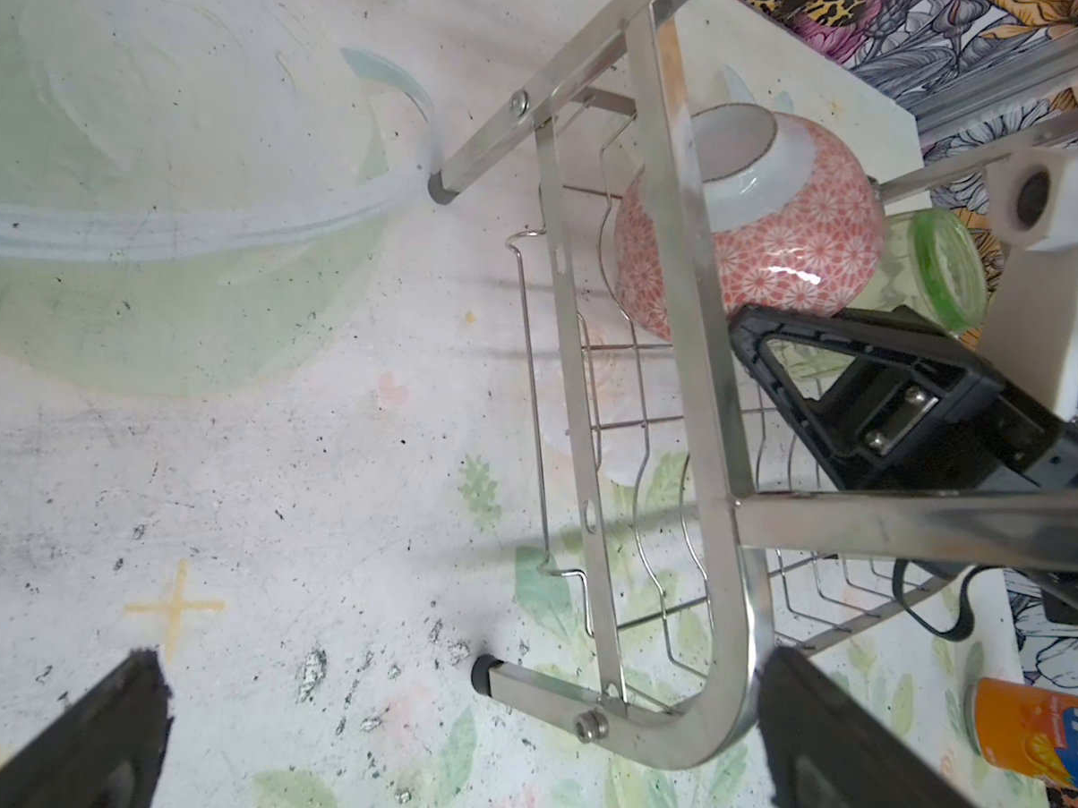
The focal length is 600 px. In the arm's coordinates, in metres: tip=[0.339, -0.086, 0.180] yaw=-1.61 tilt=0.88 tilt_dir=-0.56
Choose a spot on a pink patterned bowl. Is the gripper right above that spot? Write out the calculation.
Pink patterned bowl: pixel (744, 246)
Where the gripper would land: (231, 592)
Gap right in the picture ≈ 0.151 m
Gap up in the picture ≈ 0.120 m
Picture right, in the arm's axes = (cos(yaw), sin(yaw)) = (cos(-1.61), sin(-1.61)) = (-0.039, -0.999)
Picture up, in the arm's axes = (-sin(yaw), cos(yaw)) = (0.999, -0.039)
Move = gap right × picture right + gap up × picture up = 0.151 × (-0.039, -0.999) + 0.120 × (0.999, -0.039) = (0.114, -0.156) m
New position = tip + move = (0.339, -0.086) + (0.114, -0.156) = (0.453, -0.242) m
Distance to move = √(0.114² + (-0.156)²) = 0.193 m
Lined up (within 0.02 m)? 0.193 ≥ 0.02, so no
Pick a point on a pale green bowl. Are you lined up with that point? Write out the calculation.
Pale green bowl: pixel (149, 182)
Where the gripper would land: (231, 592)
Gap right in the picture ≈ -0.046 m
Gap up in the picture ≈ 0.149 m
Picture right, in the arm's axes = (cos(yaw), sin(yaw)) = (cos(-1.61), sin(-1.61)) = (-0.039, -0.999)
Picture up, in the arm's axes = (-sin(yaw), cos(yaw)) = (0.999, -0.039)
Move = gap right × picture right + gap up × picture up = -0.046 × (-0.039, -0.999) + 0.149 × (0.999, -0.039) = (0.151, 0.040) m
New position = tip + move = (0.339, -0.086) + (0.151, 0.040) = (0.490, -0.046) m
Distance to move = √(0.151² + 0.040²) = 0.156 m
Lined up (within 0.02 m)? 0.156 ≥ 0.02, so no
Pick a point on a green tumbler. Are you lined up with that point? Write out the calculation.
Green tumbler: pixel (936, 273)
Where the gripper would land: (231, 592)
Gap right in the picture ≈ 0.291 m
Gap up in the picture ≈ 0.134 m
Picture right, in the arm's axes = (cos(yaw), sin(yaw)) = (cos(-1.61), sin(-1.61)) = (-0.039, -0.999)
Picture up, in the arm's axes = (-sin(yaw), cos(yaw)) = (0.999, -0.039)
Move = gap right × picture right + gap up × picture up = 0.291 × (-0.039, -0.999) + 0.134 × (0.999, -0.039) = (0.123, -0.296) m
New position = tip + move = (0.339, -0.086) + (0.123, -0.296) = (0.462, -0.382) m
Distance to move = √(0.123² + (-0.296)²) = 0.321 m
Lined up (within 0.02 m)? 0.321 ≥ 0.02, so no
